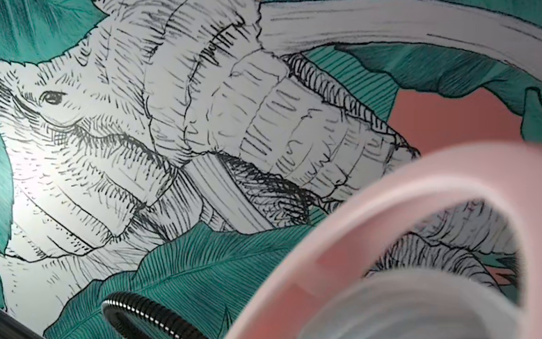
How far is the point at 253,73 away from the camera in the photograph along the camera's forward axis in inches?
23.84

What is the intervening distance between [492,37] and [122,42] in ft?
1.420

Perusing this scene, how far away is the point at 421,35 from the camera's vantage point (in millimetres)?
593

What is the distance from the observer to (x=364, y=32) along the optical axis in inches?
23.33

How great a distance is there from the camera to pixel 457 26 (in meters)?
0.591

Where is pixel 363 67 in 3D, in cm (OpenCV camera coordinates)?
(10.2, -10.8, 60.1)

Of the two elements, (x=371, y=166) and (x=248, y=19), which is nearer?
(x=248, y=19)

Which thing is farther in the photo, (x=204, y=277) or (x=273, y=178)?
(x=204, y=277)

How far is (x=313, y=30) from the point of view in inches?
23.31

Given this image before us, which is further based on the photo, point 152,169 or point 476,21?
point 152,169

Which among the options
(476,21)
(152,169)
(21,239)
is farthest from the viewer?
(21,239)

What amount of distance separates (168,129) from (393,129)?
28.5 centimetres

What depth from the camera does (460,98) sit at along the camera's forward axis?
609 millimetres

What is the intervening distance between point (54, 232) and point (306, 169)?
1.286 ft

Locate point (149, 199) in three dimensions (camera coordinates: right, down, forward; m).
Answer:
(-0.176, 0.041, 0.653)

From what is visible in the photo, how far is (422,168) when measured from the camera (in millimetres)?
77

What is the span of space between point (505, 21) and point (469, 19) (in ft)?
0.117

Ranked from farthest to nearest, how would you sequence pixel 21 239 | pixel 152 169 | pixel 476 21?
pixel 21 239, pixel 152 169, pixel 476 21

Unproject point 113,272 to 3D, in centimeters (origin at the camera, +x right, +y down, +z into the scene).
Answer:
(-24.8, 15.0, 68.9)

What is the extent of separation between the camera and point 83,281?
697mm

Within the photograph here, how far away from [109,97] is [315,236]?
1.903 feet

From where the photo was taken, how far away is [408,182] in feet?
0.258

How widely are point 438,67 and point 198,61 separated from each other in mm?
281
